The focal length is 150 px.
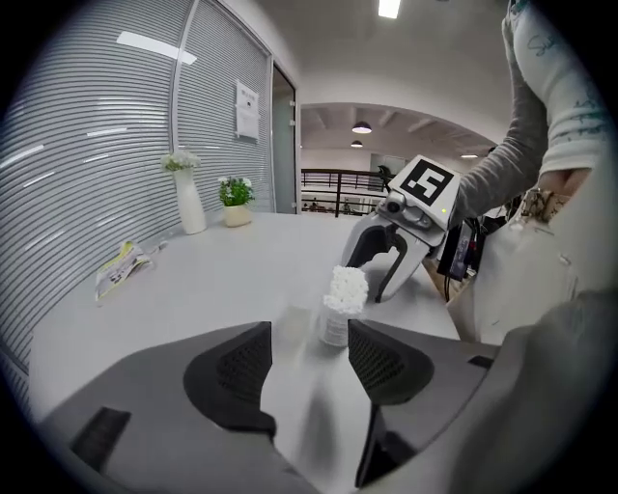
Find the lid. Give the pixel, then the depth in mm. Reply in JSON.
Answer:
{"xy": [293, 325], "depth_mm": 183}

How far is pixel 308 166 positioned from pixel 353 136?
6.039 ft

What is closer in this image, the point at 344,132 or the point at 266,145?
the point at 266,145

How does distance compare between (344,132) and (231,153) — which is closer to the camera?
(231,153)

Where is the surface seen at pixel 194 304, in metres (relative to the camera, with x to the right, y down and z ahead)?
(-0.200, 0.099, 0.204)

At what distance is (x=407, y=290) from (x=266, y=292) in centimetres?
25.3

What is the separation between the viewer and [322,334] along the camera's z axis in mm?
160

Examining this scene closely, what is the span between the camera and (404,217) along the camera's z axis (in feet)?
0.572

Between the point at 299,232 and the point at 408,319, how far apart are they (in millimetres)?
377

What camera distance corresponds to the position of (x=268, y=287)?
0.250 m

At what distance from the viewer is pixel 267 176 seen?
5.045 feet

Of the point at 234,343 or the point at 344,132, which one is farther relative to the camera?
the point at 344,132

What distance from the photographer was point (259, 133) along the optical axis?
1197 millimetres

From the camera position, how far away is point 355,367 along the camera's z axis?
3.14 inches

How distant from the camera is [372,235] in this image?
0.706ft

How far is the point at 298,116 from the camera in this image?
195.7 centimetres

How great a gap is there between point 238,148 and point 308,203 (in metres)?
2.698

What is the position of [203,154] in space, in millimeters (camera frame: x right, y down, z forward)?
(-677, -590, 706)
